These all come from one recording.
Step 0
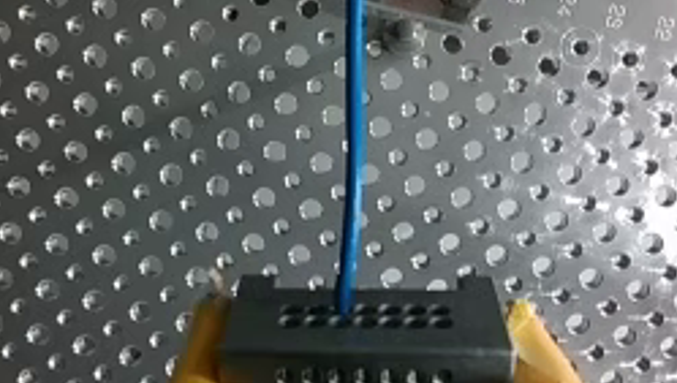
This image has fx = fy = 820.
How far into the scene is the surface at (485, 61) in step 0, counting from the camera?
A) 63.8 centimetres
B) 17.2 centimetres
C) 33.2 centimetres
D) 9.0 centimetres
C)
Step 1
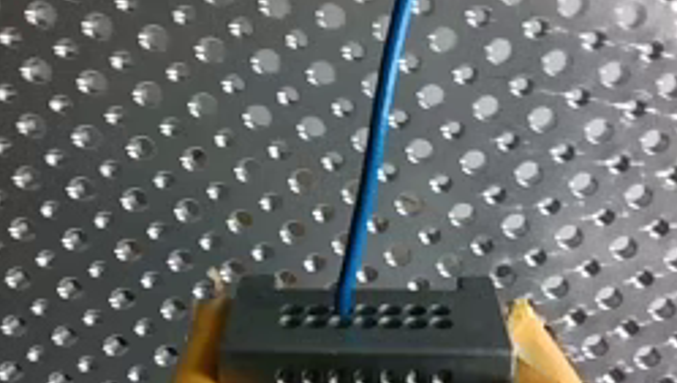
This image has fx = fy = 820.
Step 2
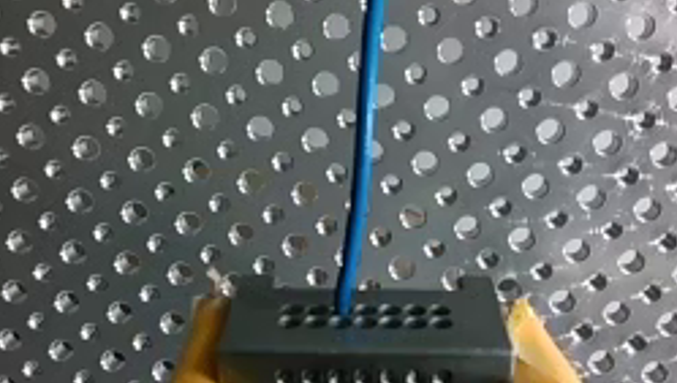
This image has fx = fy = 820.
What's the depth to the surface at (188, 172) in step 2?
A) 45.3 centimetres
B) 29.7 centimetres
B)
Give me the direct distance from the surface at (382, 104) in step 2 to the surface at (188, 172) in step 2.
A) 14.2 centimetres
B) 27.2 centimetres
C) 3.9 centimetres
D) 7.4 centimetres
D)
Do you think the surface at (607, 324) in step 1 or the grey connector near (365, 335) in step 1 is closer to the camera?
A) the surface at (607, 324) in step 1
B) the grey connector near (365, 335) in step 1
B)
